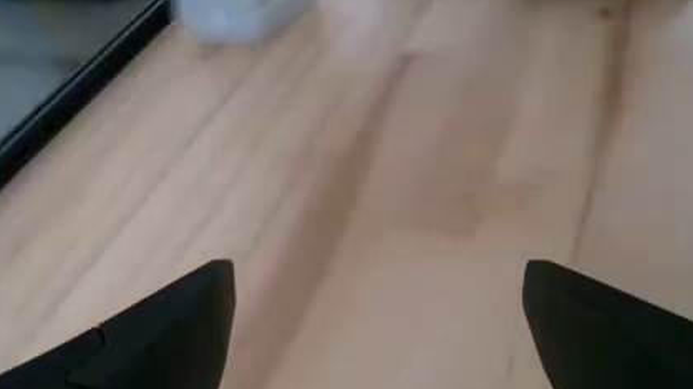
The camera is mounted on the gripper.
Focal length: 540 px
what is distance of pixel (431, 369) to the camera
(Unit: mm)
232 mm.

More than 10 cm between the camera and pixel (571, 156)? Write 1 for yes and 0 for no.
1

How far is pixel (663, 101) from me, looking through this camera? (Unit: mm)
308 mm.

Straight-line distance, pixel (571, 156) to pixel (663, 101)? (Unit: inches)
2.7 in.

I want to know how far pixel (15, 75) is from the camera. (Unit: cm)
238.3 cm.

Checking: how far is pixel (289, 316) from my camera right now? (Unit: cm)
26.4 cm.

